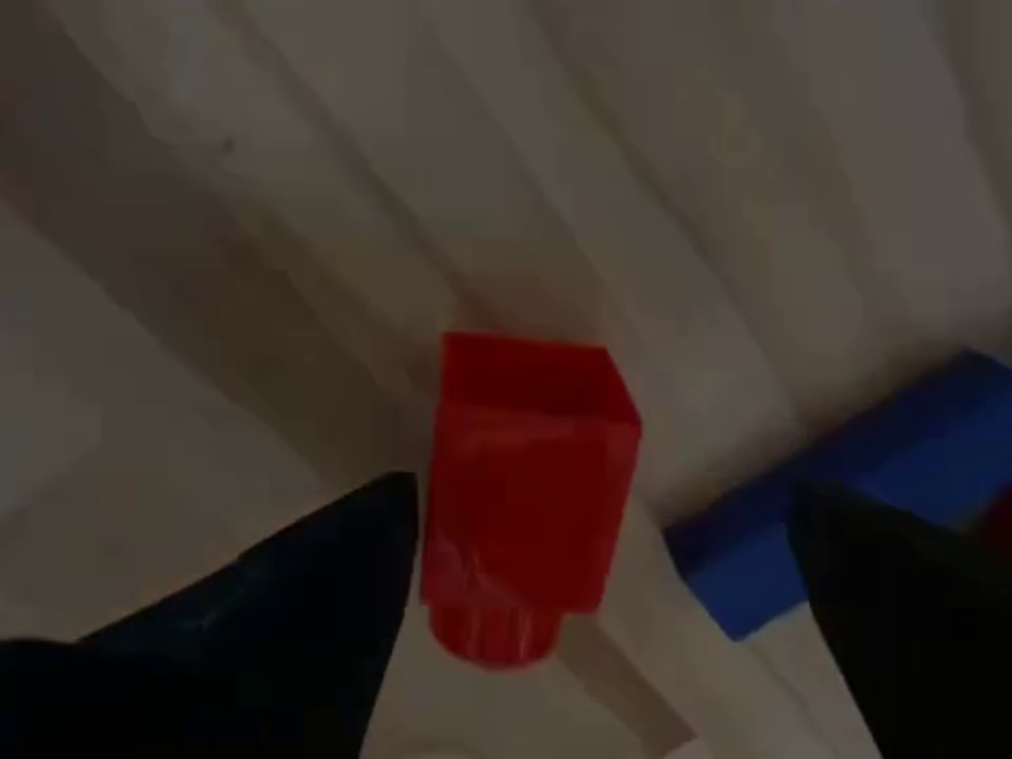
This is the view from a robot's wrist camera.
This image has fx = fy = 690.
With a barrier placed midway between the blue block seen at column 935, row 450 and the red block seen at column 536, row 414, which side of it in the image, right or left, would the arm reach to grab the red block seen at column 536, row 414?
left

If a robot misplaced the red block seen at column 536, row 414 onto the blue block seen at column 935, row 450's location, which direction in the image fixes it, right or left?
left

